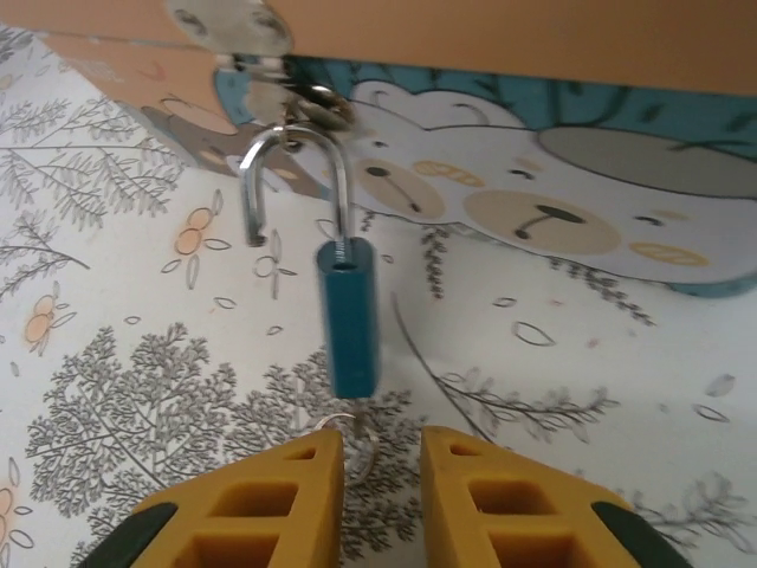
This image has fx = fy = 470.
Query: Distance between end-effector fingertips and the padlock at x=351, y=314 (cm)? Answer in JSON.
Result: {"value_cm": 3.1}
